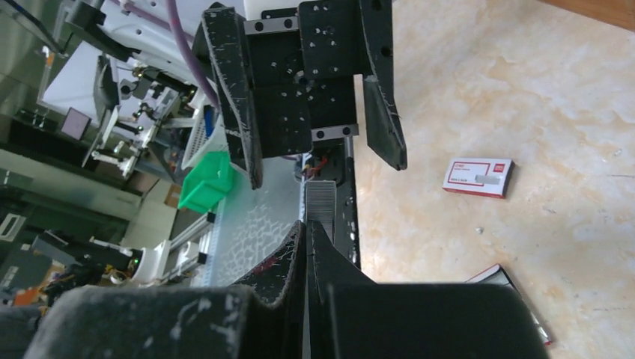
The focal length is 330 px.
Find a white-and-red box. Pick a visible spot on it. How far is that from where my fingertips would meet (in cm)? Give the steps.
Where the fingertips would meet: at (309, 226), depth ≈ 14.9 cm
White-and-red box: at (477, 176), depth ≈ 34.5 cm
Ahead = object depth - fingertip depth = 34.5 - 14.9 = 19.6 cm
Right of the fingertips ≈ 17.4 cm
Down from the fingertips ≈ -2.6 cm
Straight-line distance = √(ahead² + right² + down²) = √(19.6² + 17.4² + (-2.6)²) = 26.3 cm
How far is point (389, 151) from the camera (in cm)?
18.2
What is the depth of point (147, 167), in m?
3.683
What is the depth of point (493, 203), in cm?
33.2
